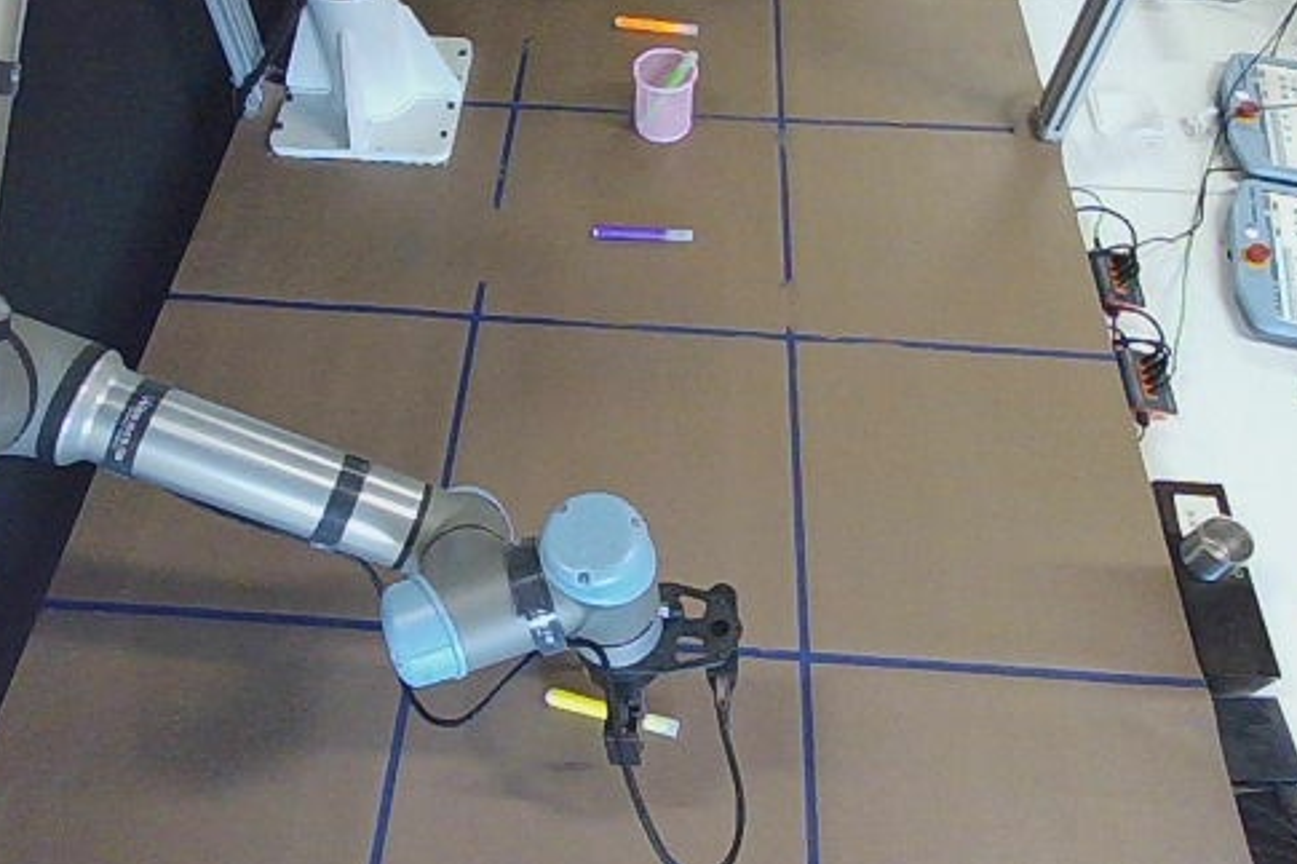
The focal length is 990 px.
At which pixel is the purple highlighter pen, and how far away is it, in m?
(651, 234), 1.329 m
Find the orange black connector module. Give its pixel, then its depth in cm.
(1116, 271), 138.5 cm
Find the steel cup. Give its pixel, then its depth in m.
(1215, 547), 1.082 m
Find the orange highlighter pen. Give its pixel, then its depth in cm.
(635, 22), 158.4 cm
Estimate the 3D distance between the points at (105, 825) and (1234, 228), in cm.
161.5
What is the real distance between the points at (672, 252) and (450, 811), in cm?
72.2
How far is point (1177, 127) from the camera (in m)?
1.607
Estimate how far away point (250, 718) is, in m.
0.973
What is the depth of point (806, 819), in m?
0.918
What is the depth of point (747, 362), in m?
1.218
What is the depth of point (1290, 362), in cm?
134.4
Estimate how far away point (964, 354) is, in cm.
122.3
